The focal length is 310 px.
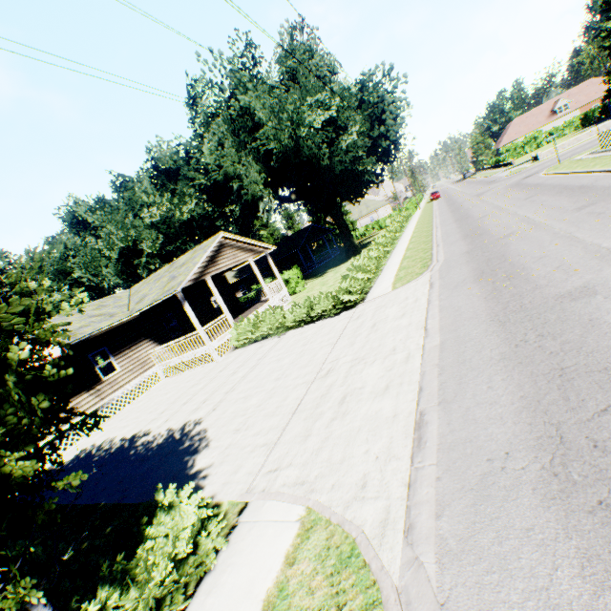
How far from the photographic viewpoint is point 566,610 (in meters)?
2.54

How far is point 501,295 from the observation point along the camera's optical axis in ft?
27.7

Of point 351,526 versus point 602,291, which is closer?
point 351,526

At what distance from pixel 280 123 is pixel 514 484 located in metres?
25.3

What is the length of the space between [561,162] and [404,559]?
112 ft

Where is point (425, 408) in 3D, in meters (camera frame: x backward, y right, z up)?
(-5.62, 2.21, -1.89)

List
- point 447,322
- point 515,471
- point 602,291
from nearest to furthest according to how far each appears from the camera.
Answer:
1. point 515,471
2. point 602,291
3. point 447,322

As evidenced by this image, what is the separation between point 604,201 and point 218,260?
61.9 feet

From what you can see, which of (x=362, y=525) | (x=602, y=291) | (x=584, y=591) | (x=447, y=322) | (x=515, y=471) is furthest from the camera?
(x=447, y=322)

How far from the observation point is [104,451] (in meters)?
12.0

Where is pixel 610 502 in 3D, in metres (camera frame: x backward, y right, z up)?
(-3.07, 3.06, -1.98)

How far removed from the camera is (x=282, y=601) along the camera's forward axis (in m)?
3.57

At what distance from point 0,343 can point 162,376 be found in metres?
17.7

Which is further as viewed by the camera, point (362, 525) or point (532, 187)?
point (532, 187)

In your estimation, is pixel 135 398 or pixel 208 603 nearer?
pixel 208 603

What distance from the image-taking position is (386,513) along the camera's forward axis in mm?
4078

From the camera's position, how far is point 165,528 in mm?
4566

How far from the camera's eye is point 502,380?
537 cm

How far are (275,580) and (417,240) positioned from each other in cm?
2338

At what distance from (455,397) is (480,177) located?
6696 cm

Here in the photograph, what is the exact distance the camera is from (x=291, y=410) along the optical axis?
8.00 m

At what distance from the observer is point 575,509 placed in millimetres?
3152

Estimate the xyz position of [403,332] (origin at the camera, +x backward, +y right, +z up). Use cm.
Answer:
(-906, 290, -81)
